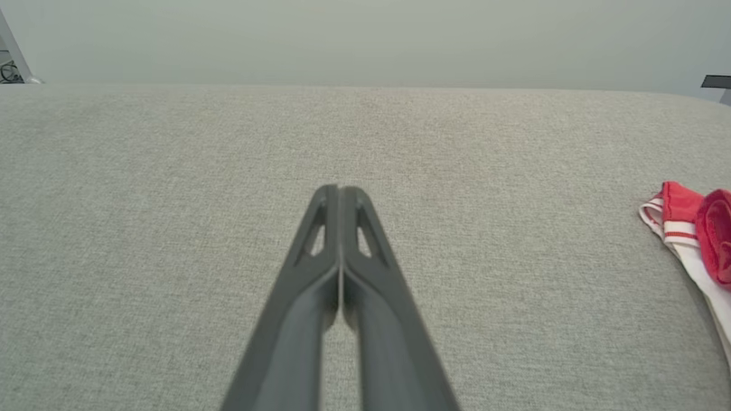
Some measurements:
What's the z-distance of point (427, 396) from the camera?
2.5 inches.
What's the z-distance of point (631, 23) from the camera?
24.0 inches.
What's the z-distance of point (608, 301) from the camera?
10.7 inches.
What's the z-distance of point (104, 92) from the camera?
18.7 inches.
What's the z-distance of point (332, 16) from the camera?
25.1 inches.
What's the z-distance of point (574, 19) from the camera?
24.0 inches.
